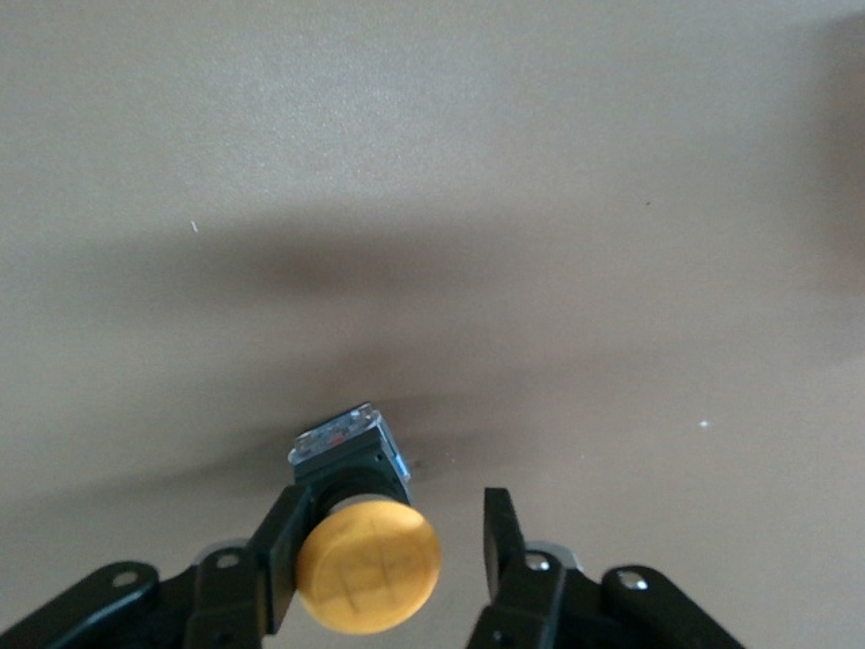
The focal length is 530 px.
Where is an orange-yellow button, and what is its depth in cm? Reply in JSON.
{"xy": [366, 567], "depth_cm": 13.0}
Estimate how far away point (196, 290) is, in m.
0.187
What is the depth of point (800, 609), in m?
0.278
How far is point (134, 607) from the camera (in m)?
0.100
